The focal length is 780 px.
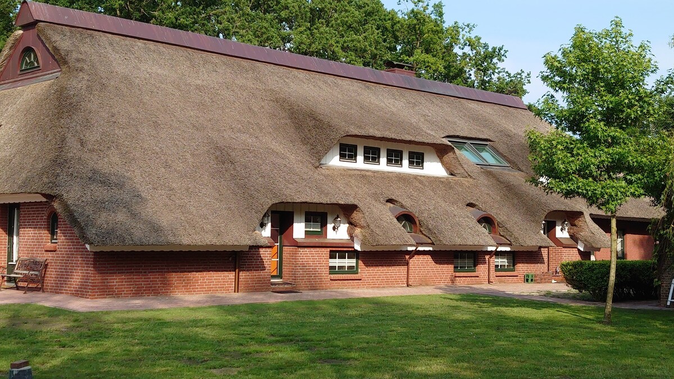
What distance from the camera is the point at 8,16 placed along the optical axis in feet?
134

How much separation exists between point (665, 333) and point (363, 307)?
22.5ft

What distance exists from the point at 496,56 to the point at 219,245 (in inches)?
1568

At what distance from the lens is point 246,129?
2550 centimetres

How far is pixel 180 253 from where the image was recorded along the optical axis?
2117cm

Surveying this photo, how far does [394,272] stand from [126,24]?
515 inches

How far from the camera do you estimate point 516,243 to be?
92.0 feet

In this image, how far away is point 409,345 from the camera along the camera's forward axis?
1326 centimetres

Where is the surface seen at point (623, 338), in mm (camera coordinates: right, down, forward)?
(5441, 2835, 14734)

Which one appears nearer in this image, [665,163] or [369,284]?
[665,163]

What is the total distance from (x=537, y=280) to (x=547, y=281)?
546 mm

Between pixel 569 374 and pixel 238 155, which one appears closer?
pixel 569 374

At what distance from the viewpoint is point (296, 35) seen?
50.0 metres

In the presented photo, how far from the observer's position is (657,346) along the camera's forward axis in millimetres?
13914

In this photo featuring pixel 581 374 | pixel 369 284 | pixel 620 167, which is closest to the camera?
pixel 581 374

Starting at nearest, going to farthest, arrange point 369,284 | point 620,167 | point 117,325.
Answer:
point 117,325 → point 620,167 → point 369,284

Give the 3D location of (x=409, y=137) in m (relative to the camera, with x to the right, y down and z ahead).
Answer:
(2.67, -1.90, 28.50)

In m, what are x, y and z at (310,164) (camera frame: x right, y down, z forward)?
(-0.86, -0.83, 25.44)

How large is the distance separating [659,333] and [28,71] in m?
20.8

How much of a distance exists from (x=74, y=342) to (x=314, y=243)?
491 inches

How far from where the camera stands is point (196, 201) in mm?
20891

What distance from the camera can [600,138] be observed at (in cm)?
1706

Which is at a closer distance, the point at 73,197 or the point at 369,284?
the point at 73,197
